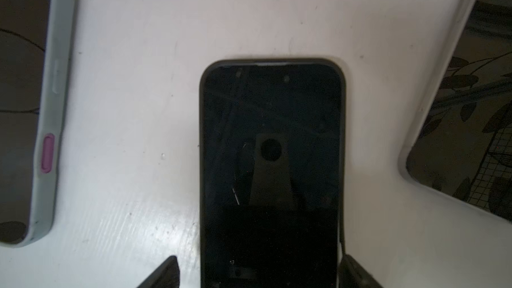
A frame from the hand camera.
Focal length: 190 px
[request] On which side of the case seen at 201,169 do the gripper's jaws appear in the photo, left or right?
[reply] right
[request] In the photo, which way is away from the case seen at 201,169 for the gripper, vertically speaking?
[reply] down
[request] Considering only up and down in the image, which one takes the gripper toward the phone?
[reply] up
